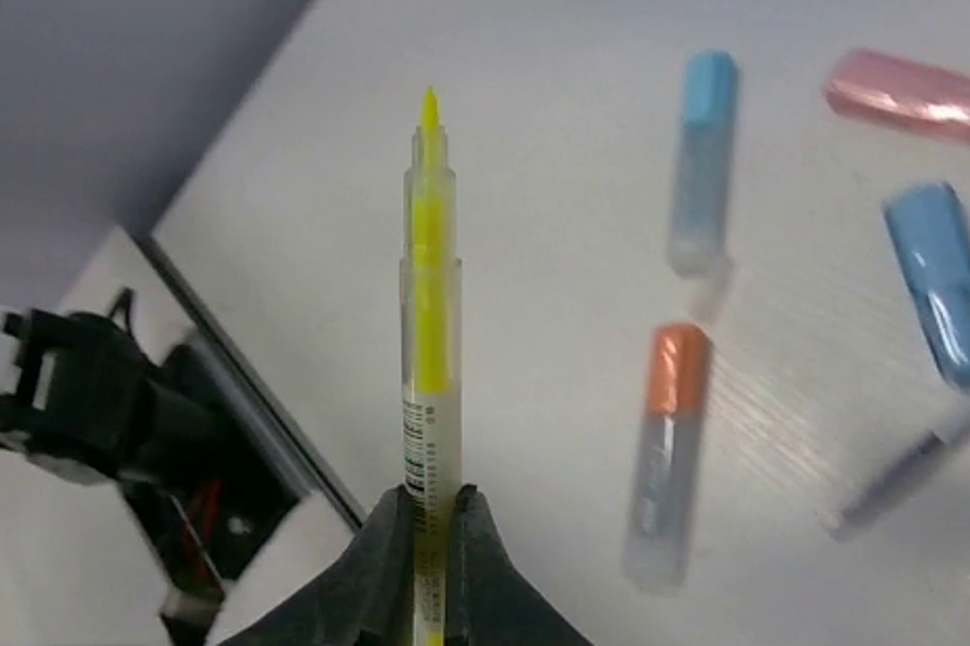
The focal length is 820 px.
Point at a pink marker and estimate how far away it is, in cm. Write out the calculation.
Position in the image: (874, 86)
Edge pixels: (926, 131), (940, 68)
Apparent span = sqrt((940 - 926)^2 + (131 - 68)^2) = 65 px
Actual span ≈ 2.8 cm
Distance from the camera = focal length * actual span / apparent span = 820 * 2.8 / 65 = 35.3 cm
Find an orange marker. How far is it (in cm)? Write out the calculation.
Position in the image: (680, 354)
Edge pixels: (651, 586), (686, 325)
Apparent span = sqrt((686 - 651)^2 + (586 - 325)^2) = 263 px
Actual span ≈ 11.8 cm
Distance from the camera = focal length * actual span / apparent span = 820 * 11.8 / 263 = 36.8 cm
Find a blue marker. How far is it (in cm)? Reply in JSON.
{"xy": [925, 218], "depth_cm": 32.4}
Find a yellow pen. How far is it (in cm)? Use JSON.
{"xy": [433, 437], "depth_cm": 13.7}
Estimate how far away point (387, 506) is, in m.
0.134
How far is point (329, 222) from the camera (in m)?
0.571
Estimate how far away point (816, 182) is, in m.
0.371
